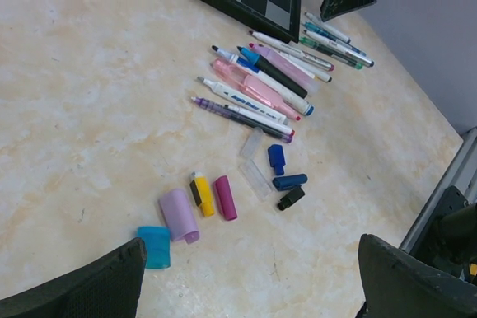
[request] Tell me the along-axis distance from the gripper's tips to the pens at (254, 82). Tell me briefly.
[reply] The gripper's remaining advance to be level with the pens at (254, 82) is 277 mm.
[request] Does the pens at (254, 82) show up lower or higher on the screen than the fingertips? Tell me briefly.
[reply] In the image, the pens at (254, 82) appears higher than the fingertips.
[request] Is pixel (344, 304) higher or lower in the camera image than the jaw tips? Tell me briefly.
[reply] Pixel (344, 304) is lower in the camera image.
